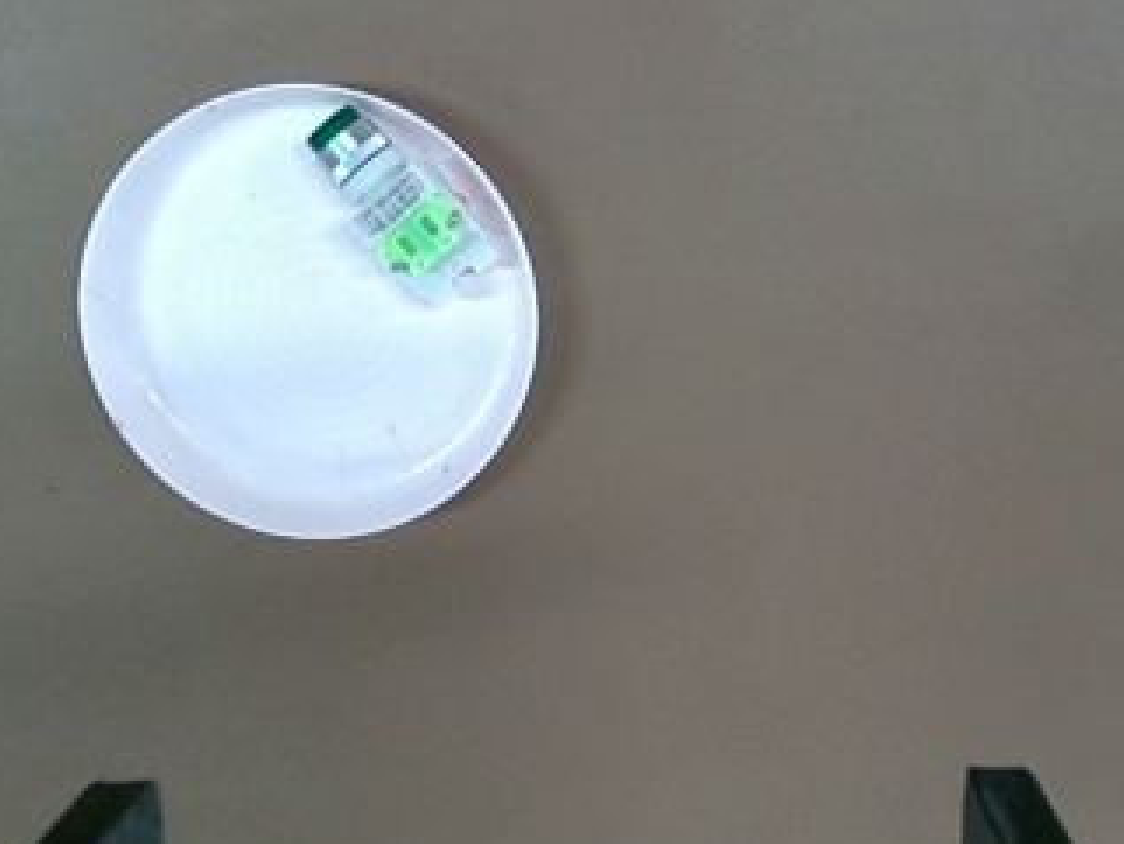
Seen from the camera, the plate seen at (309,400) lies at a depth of 56.1 centimetres.
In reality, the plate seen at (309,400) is 18.5 centimetres wide.
